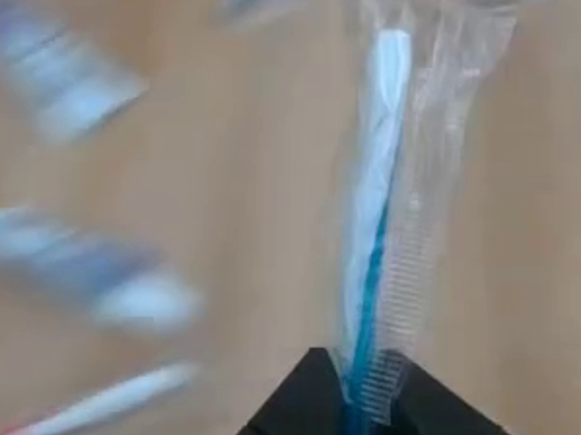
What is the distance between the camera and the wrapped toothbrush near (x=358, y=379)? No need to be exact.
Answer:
0.09 metres.
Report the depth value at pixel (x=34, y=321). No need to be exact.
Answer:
0.25 metres.
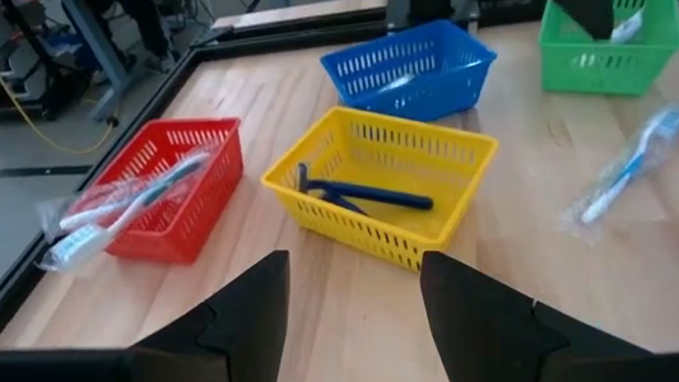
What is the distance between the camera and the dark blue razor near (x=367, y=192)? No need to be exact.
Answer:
0.34 metres.
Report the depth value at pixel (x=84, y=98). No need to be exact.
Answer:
2.69 metres.
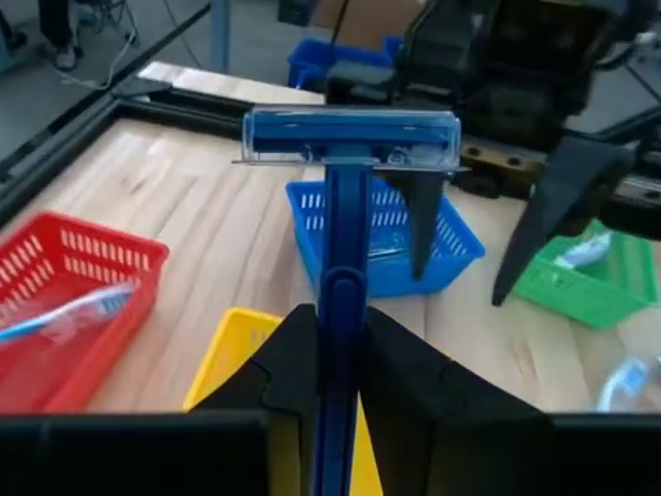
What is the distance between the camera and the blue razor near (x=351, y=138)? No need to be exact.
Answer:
0.08 metres.
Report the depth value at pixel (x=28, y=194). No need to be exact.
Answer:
0.40 metres.
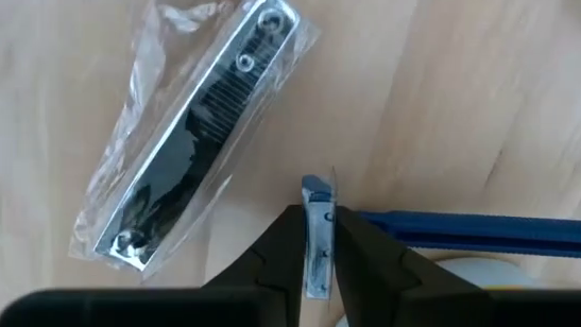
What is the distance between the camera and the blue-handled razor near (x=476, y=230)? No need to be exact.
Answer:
0.11 metres.
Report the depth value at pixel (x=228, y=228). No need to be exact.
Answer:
0.11 metres.
